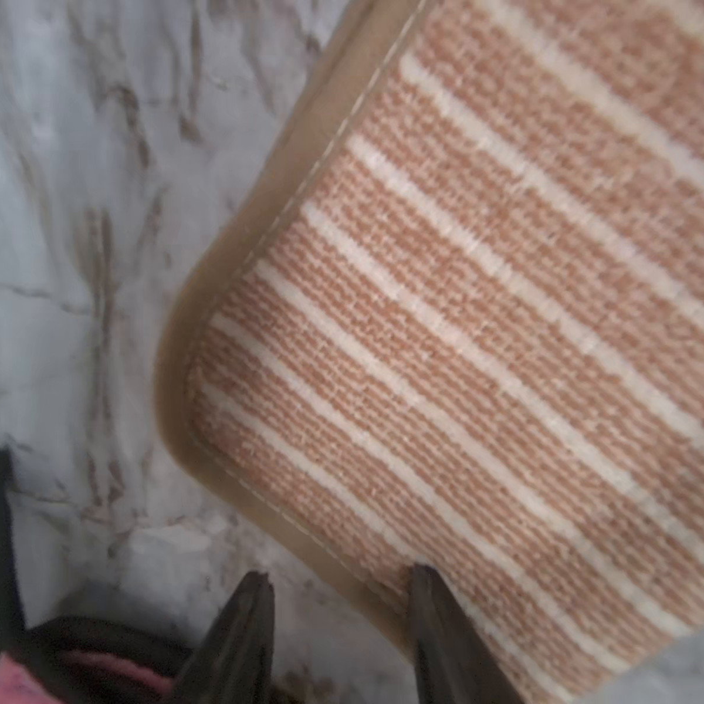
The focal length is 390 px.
1. Side of the dishcloth @ 548,317 with respect to the end effector: left or right?
Right, as far as I can tell.
2. Using the camera on the wrist, should the hand be nudged up or down to point right at the dishcloth @ 548,317?
Head up to aim at the dishcloth @ 548,317.
3. Given the gripper's current pointing direction, how far ahead of the fingertips is the dishcloth @ 548,317?
Roughly 0.007m ahead of the tips.
